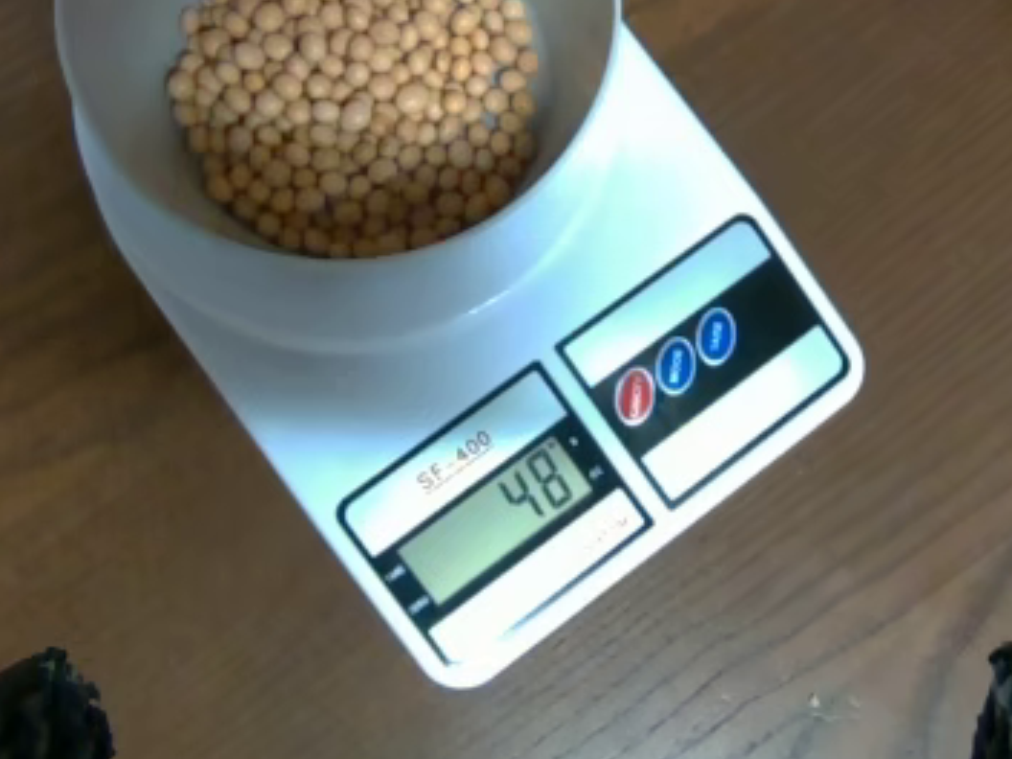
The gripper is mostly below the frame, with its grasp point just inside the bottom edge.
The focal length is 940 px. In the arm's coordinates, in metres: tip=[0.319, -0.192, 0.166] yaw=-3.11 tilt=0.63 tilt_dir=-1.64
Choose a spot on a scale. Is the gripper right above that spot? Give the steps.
Scale: at (516, 392)
Where the gripper would land: (496, 622)
Gap right in the image ≈ 0.004 m
Gap up in the image ≈ 0.060 m
Image right, in the arm's axes = (cos(yaw), sin(yaw)) = (cos(-3.11), sin(-3.11)) = (-1.000, -0.032)
Image up, in the arm's axes = (-sin(yaw), cos(yaw)) = (0.032, -1.000)
Move = gap right × image right + gap up × image up = 0.004 × (-1.000, -0.032) + 0.060 × (0.032, -1.000) = (-0.002, -0.060) m
Target = tip + move = (0.319, -0.192) + (-0.002, -0.060) = (0.317, -0.252) m
Length of the move = √((-0.002)² + (-0.060)²) = 0.060 m
Lined up (within 0.02 m)? 0.060 ≥ 0.02, so no
